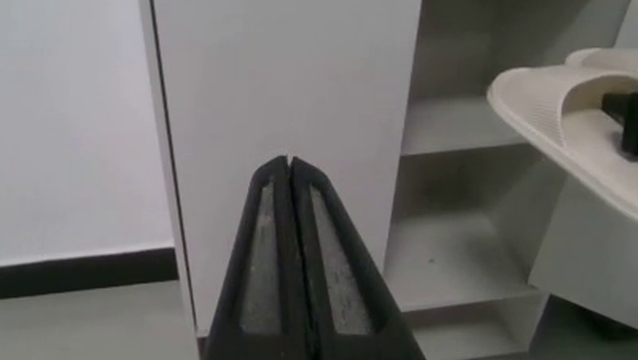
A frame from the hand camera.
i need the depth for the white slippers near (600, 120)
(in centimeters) 38 cm
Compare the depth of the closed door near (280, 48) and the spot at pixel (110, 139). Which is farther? the spot at pixel (110, 139)
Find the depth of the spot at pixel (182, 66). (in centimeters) 41 cm
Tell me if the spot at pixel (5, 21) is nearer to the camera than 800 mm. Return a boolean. true
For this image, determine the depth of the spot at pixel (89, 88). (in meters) 0.63 m
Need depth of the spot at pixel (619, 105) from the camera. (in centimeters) 37 cm
